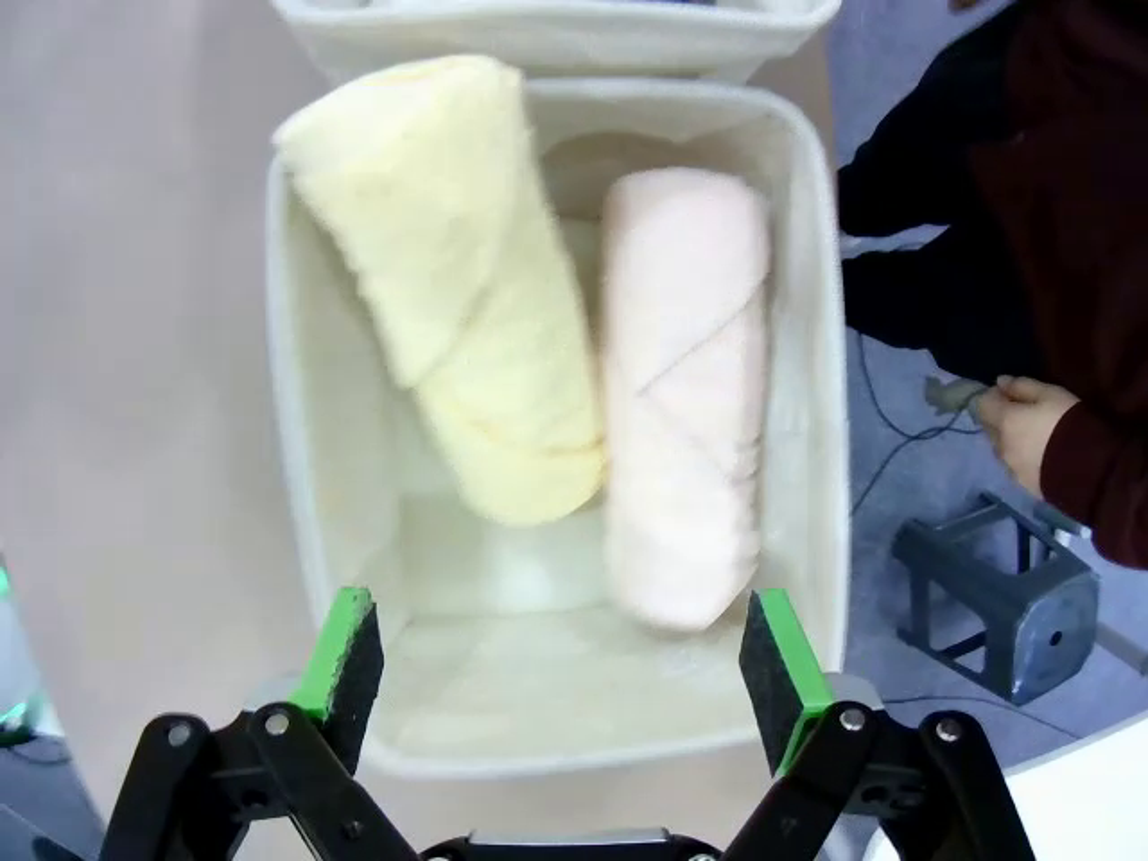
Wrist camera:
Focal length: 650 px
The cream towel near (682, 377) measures 73 mm across.
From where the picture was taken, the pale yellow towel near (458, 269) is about 204 mm away.
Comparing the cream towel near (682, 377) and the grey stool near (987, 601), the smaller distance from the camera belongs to the cream towel.
